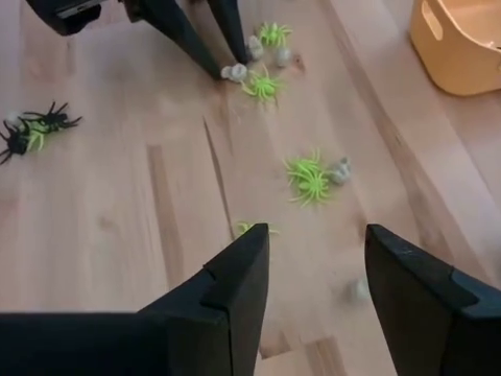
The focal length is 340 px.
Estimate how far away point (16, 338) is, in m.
0.033
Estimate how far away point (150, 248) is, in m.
0.213
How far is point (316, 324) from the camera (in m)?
0.197
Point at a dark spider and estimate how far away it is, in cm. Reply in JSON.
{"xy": [17, 140], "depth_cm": 23.7}
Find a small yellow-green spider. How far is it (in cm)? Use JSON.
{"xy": [275, 32], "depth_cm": 27.9}
